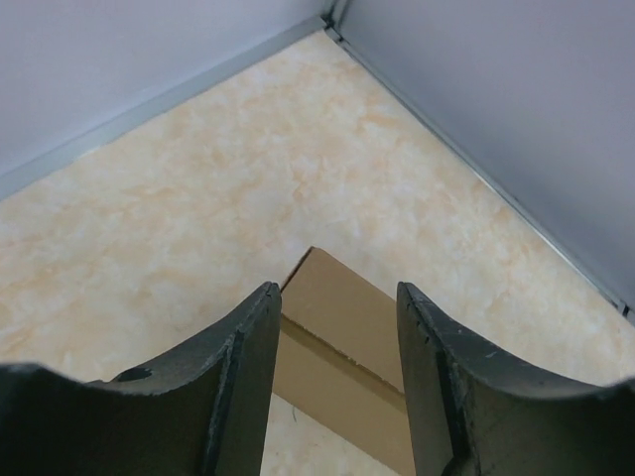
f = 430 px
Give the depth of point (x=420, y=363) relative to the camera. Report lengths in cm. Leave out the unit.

10.4

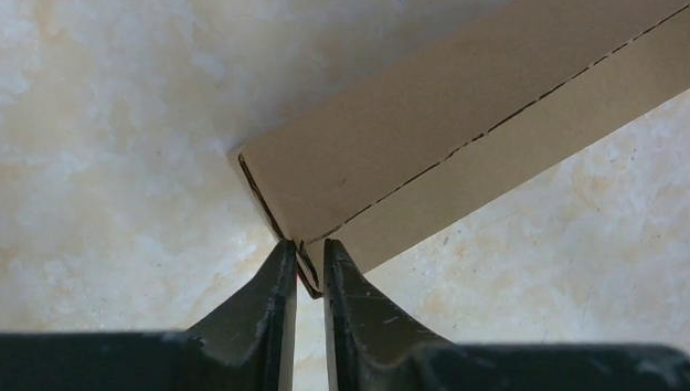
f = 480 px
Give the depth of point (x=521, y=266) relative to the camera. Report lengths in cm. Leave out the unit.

41.1

